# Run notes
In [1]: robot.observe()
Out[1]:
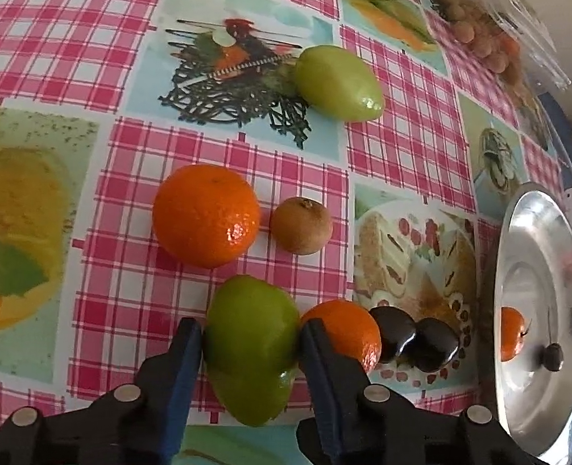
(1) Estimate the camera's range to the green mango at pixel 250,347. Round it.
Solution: about 11 cm
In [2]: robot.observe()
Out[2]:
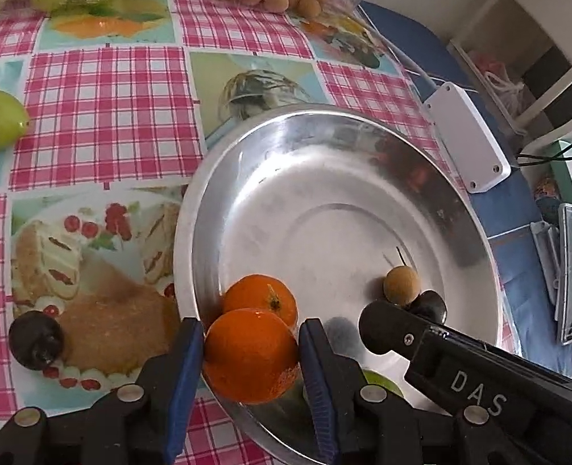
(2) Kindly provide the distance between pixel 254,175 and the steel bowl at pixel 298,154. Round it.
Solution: about 4 cm
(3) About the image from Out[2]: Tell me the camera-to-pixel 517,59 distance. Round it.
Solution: about 59 cm
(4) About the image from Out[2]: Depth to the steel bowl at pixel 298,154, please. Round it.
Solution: about 24 cm
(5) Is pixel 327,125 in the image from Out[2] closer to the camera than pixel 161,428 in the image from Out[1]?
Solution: no
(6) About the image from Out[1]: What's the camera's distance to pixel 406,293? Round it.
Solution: about 19 cm
